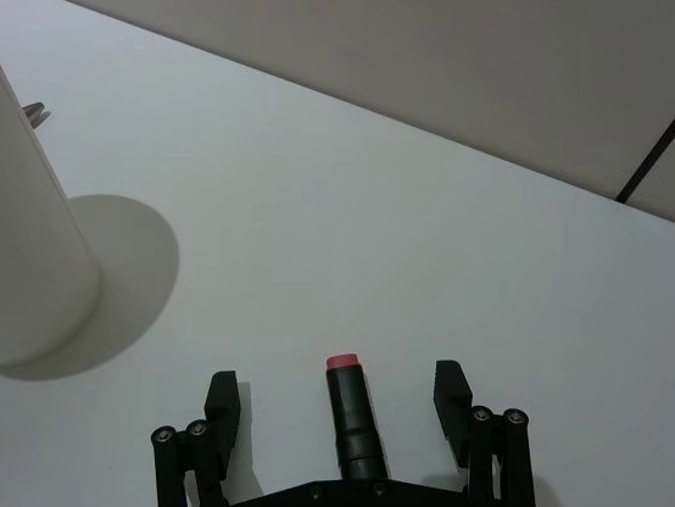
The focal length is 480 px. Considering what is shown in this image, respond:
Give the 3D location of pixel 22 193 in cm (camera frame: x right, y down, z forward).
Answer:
(-10.2, -2.0, 15.2)

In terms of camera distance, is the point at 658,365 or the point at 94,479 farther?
the point at 658,365

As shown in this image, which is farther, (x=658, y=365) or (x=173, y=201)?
(x=173, y=201)

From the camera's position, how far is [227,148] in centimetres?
27.5

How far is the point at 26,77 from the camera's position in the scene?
1.021ft

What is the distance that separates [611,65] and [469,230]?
94 mm

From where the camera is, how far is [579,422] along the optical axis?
0.199m

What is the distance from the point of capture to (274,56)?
0.296 metres

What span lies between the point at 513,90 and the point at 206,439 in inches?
8.05

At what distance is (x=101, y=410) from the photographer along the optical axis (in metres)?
0.194

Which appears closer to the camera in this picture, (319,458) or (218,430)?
(218,430)

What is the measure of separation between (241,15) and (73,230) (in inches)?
6.72

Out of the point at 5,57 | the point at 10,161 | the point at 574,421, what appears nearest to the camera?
the point at 10,161

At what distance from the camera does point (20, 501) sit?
175mm

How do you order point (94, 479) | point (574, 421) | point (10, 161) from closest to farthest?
point (10, 161) → point (94, 479) → point (574, 421)

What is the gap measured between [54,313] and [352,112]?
0.626ft

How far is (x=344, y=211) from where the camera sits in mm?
249

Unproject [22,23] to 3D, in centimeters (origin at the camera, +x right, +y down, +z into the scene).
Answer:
(-23.5, -17.2, 34.4)

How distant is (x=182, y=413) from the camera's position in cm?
19.2

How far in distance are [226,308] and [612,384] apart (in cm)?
17.1

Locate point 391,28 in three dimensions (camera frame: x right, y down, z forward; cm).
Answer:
(2.8, -11.4, 24.0)

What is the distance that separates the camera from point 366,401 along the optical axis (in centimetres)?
18.3

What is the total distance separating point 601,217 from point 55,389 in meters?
0.268
